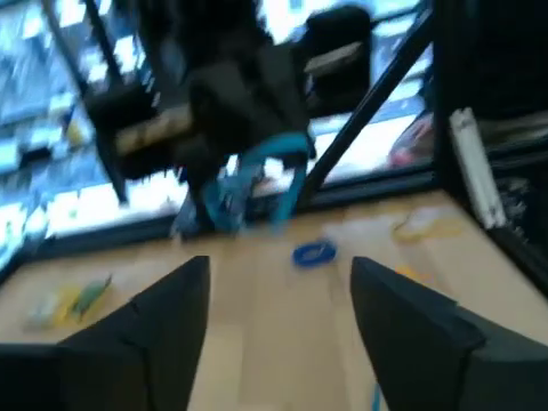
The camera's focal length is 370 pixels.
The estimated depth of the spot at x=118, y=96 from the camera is 20.1cm.
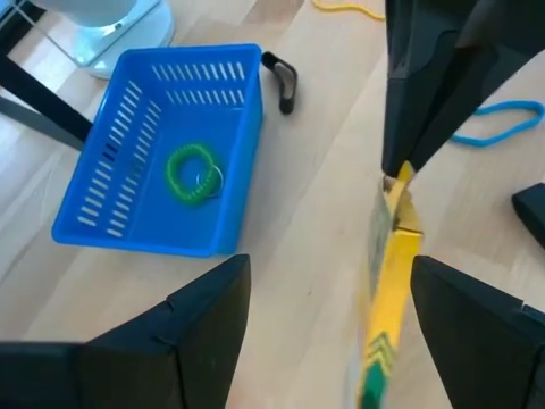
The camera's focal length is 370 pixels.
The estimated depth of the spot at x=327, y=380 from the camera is 21.7cm.
